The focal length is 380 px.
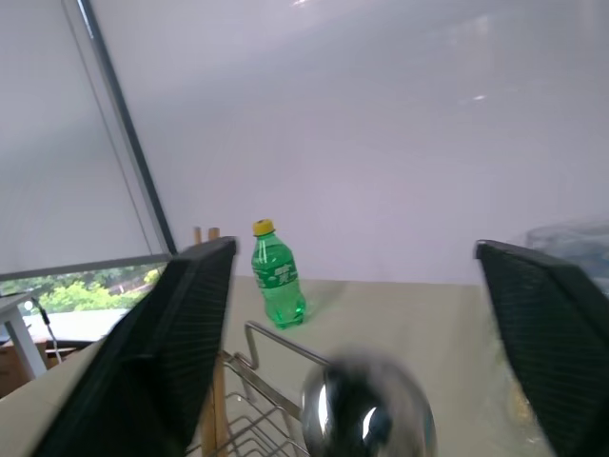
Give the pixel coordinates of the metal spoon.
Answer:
[368,407]

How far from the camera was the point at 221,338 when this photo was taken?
0.278ft

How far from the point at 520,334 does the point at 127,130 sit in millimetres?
1201

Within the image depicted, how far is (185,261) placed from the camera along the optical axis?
0.244 ft

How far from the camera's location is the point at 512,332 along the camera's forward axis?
84mm

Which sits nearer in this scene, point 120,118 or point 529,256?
point 529,256

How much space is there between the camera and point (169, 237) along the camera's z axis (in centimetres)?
119.1

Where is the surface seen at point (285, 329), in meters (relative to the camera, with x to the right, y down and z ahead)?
(-0.022, 0.155, 0.573)

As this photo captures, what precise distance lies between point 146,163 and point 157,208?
0.470 ft

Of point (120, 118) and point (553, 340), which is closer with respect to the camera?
point (553, 340)

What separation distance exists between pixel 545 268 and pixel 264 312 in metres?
0.599

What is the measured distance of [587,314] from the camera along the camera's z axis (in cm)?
6.3

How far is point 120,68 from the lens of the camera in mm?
1026

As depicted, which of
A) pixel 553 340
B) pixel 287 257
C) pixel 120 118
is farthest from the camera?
pixel 120 118

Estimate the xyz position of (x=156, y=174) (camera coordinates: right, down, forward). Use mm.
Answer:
(-426, -158, 1109)

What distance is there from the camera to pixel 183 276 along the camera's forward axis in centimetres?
7.0

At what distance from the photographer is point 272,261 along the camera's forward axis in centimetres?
56.8
